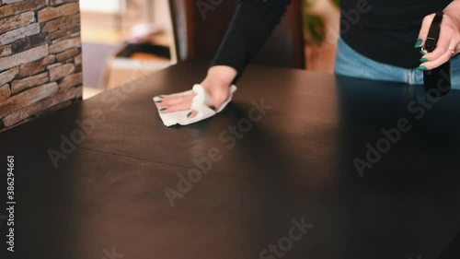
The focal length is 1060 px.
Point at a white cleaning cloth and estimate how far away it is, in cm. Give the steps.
Position in the image: (196, 106)
Endpoints: (160, 117), (235, 90)
Span in pixels = √((235 − 160)² + (117 − 90)²) = 80 px
Real span ≈ 17.0 cm
Depth = focal length × real span ÷ span in pixels = 1060 × 17.0 ÷ 80 = 225.2 cm
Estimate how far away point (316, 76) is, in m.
2.641
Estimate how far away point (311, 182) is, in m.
1.924
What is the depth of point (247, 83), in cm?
257.5
